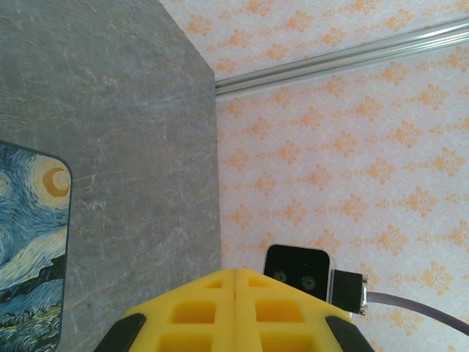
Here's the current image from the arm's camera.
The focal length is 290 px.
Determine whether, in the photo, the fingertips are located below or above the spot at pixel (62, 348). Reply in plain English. The fingertips appear above the spot at pixel (62, 348) in the photo.
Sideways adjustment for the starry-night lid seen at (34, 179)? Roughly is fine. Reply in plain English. The lateral offset of the starry-night lid seen at (34, 179) from the gripper fingertips is 5 inches left.
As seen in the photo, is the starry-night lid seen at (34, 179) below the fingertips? No.
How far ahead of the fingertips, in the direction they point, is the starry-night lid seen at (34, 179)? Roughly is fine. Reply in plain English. Looking down the gripper's axis, the fingertips are behind the starry-night lid seen at (34, 179) by 3 inches.
